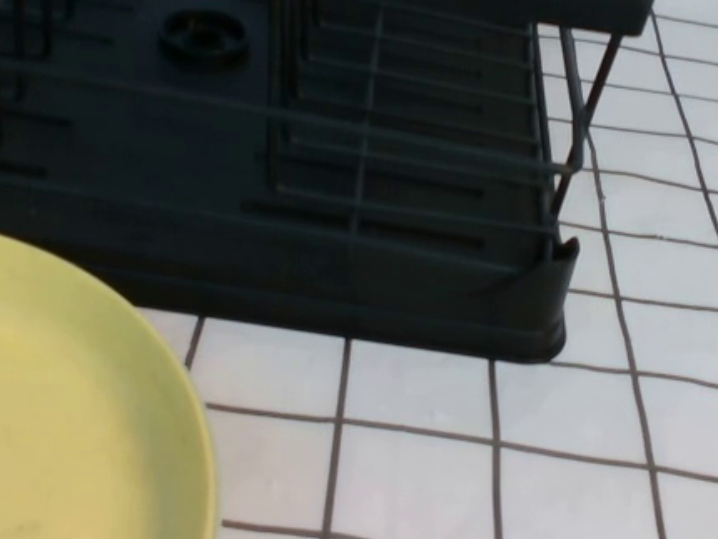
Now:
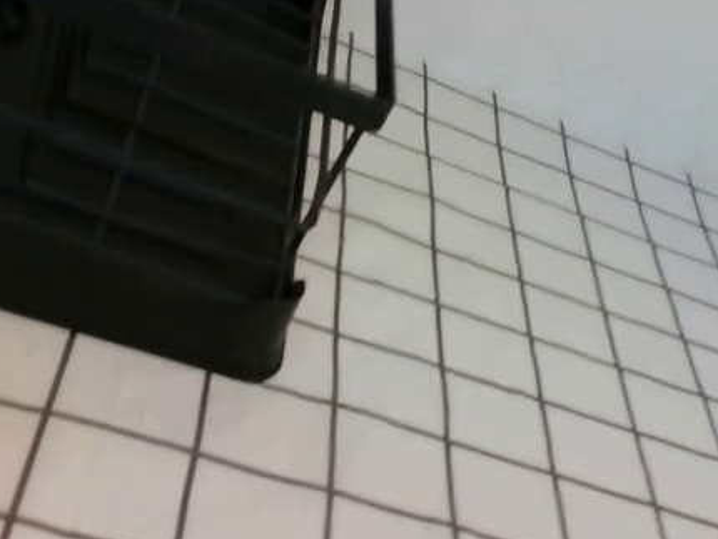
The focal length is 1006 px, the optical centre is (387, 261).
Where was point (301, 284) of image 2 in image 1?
[573, 242]
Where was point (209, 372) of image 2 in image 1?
[491, 360]
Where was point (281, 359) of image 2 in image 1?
[564, 333]
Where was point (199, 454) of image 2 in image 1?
[501, 445]
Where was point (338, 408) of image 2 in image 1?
[639, 376]
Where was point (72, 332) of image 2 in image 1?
[347, 340]
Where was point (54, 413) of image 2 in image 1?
[346, 421]
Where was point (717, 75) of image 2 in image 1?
out of view
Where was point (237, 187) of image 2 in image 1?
[480, 164]
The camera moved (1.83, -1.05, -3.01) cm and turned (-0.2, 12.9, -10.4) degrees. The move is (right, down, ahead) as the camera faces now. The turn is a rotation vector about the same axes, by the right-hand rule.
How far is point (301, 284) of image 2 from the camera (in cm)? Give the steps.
Match in image 1: (573, 242)
Lens distortion: small
Without the rotation = (573, 242) rotated by (0.2, -12.9, 10.4) degrees = (346, 252)
Disparity in x = 346 − 301 = 45 px
Pixels from centre = 346 − 387 = -41 px
Depth = (focal length × move right − pixels from centre × move ahead) ÷ disparity = (1006 × 1.83 − (-41) × (-3.01)) ÷ 45 = (1840.98 − 123.41) ÷ 45 = 1717.57 ÷ 45 = 38.2 cm
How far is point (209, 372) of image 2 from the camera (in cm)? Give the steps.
Match in image 1: (491, 360)
Lens distortion: small
Without the rotation = (491, 360) rotated by (0.2, -12.9, 10.4) degrees = (245, 353)
Disparity in x = 245 − 209 = 36 px
Pixels from centre = 245 − 387 = -142 px
Depth = (focal length × move right − pixels from centre × move ahead) ÷ disparity = (1006 × 1.83 − (-142) × (-3.01)) ÷ 36 = (1840.98 − 427.42) ÷ 36 = 1413.56 ÷ 36 = 39.3 cm
